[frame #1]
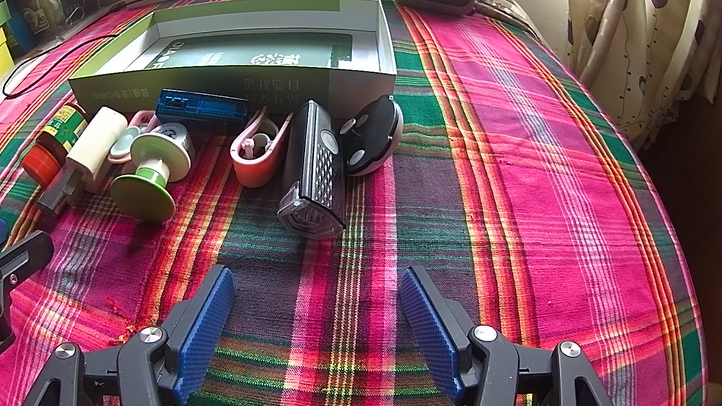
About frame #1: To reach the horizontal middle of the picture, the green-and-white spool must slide right.
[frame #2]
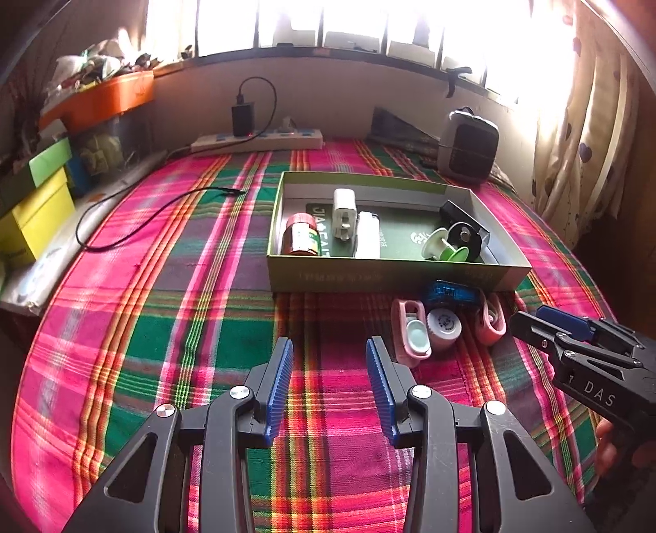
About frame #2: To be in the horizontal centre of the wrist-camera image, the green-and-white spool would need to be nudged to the left.
